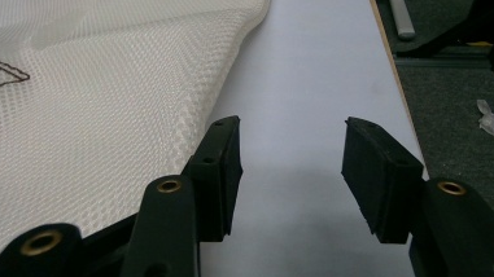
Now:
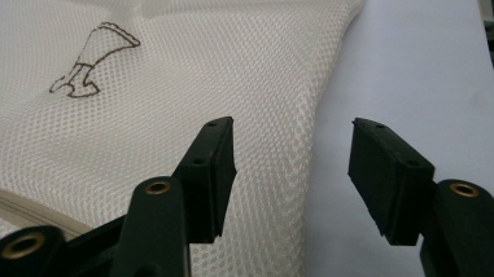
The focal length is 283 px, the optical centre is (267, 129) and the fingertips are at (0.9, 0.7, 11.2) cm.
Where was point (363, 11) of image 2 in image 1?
[267, 19]
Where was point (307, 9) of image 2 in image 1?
[198, 19]
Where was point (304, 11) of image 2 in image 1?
[194, 21]
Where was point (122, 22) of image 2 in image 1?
[6, 56]
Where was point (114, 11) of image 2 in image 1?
[0, 46]
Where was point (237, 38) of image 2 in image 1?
[131, 57]
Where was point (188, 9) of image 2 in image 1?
[82, 35]
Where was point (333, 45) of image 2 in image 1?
[223, 50]
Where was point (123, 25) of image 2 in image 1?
[7, 59]
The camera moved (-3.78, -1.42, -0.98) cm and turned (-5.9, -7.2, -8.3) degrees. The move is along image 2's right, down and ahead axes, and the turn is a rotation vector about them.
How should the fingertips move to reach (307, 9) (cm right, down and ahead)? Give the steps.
Match in image 1: (198, 19)
Lens distortion: small
Corrected for the turn = (198, 19) rotated by (5.9, 7.2, 8.3) degrees = (251, -20)
Disparity in x = 251 − 307 = -56 px
Pixels from centre = 251 − 267 = -16 px
Depth = (focal length × move right − pixels from centre × move ahead) / disparity = (283 × (-3.78) − (-16) × (-0.98)) / (-56) = (-1069.74 − 15.68) / (-56) = -1085.42 / (-56) = 19.4 cm
Right of the camera = (x − centre x) × depth / focal length = (307 − 267) × 19.4 / 283 = 2.7 cm
Down from the camera = (y − centre y) × depth / focal length = (9 − 129) × 19.4 / 283 = -8.2 cm
Offset = (right, down, depth) − fingertips = (2.7, -8.2, 19.4) − (0.9, 0.7, 11.2) = (1.8, -8.9, 8.2) cm
Is that point where the fingertips would close? no
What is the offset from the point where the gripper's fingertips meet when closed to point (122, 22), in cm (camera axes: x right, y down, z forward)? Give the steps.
Match in image 1: (6, 56)
Lens distortion: small
Corrected for the turn = (6, 56) rotated by (5.9, 7.2, 8.3) degrees = (71, 0)
Disparity in x = 71 − 122 = -51 px
Pixels from centre = 71 − 267 = -196 px
Depth = (focal length × move right − pixels from centre × move ahead) / disparity = (283 × (-3.78) − (-196) × (-0.98)) / (-51) = (-1069.74 − 192.08) / (-51) = -1261.82 / (-51) = 24.7 cm
Right of the camera ≈ -12.8 cm
Down from the camera ≈ -9.4 cm
Offset = (right, down, depth) − fingertips = (-12.8, -9.4, 24.7) − (0.9, 0.7, 11.2) = (-13.7, -10.1, 13.5) cm
Is that point where the fingertips would close? no
